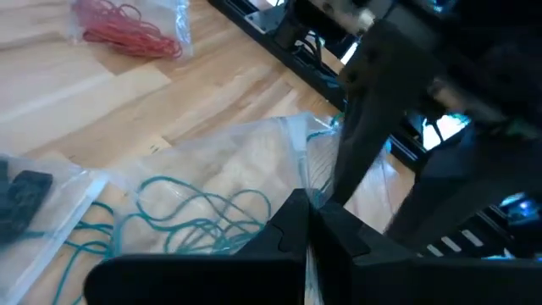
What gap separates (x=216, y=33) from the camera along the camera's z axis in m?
0.477

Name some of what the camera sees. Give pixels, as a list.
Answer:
- clear bag (229, 169)

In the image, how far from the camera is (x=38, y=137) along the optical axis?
0.818ft

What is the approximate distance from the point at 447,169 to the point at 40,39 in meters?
0.412

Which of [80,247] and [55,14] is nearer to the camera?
[80,247]

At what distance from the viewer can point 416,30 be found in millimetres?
114

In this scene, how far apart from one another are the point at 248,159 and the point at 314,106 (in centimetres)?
20.2

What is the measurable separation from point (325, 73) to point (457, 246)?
442 mm

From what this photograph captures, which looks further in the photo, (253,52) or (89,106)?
(253,52)

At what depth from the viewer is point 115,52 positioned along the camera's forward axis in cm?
34.7

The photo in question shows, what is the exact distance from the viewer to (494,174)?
11.0cm

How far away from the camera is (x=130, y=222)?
24.7 cm

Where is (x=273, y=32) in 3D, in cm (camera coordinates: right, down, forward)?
(-0.1, -23.3, 52.1)

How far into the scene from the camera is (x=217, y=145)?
0.343 meters

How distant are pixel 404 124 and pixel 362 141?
1.689ft

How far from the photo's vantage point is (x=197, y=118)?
0.353m

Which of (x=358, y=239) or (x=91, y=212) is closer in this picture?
(x=358, y=239)

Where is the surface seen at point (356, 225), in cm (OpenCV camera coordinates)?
(2.2, 1.9, 7.2)
